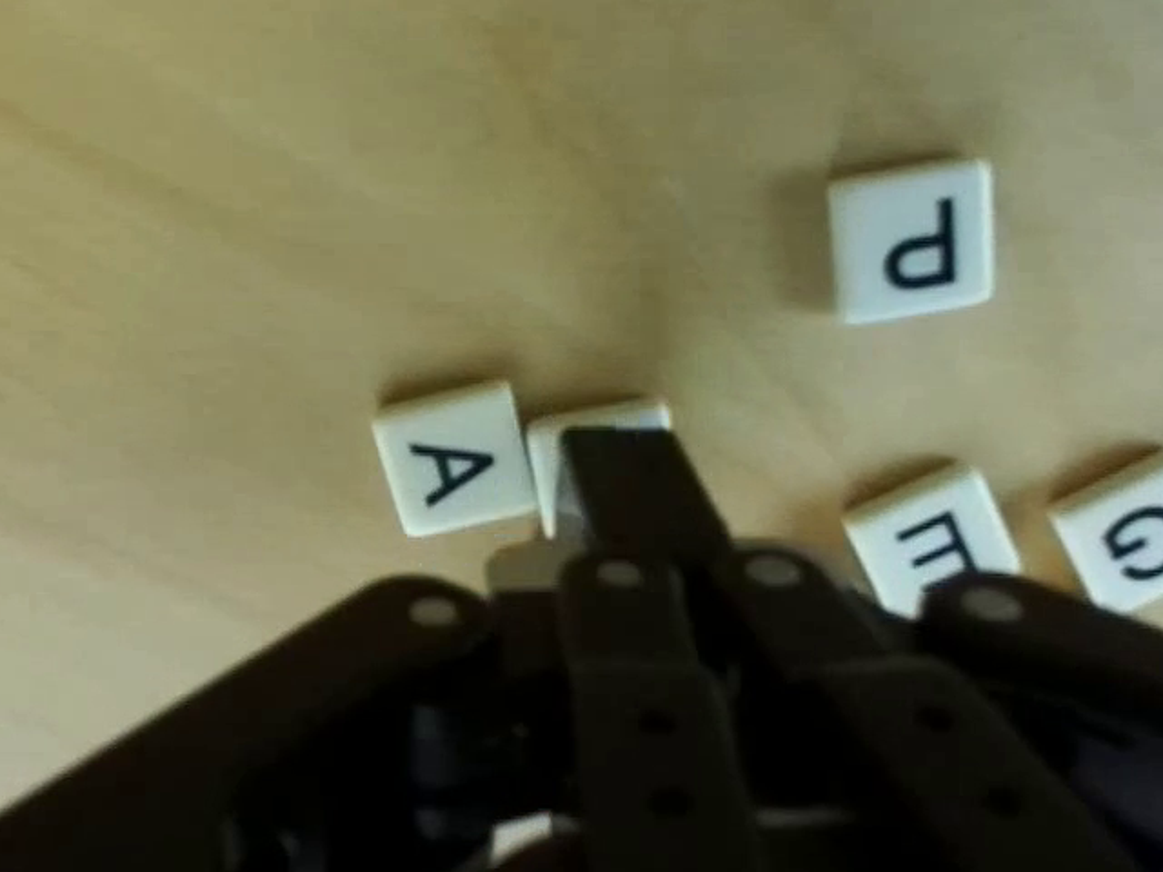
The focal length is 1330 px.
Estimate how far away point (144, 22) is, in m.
0.160
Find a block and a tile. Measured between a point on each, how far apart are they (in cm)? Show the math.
Block: pixel (907, 211), depth ≈ 16.2 cm
Tile: pixel (1142, 524), depth ≈ 17.7 cm
Difference in the image plane ≈ 5.4 cm
Depth difference = 17.7 - 16.2 = 1.5 cm
Distance = sqrt(difference in the image plane^2 + depth difference^2) = sqrt(5.4^2 + 1.5^2) = 5.6 cm
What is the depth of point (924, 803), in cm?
8.9
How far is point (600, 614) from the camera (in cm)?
12.1
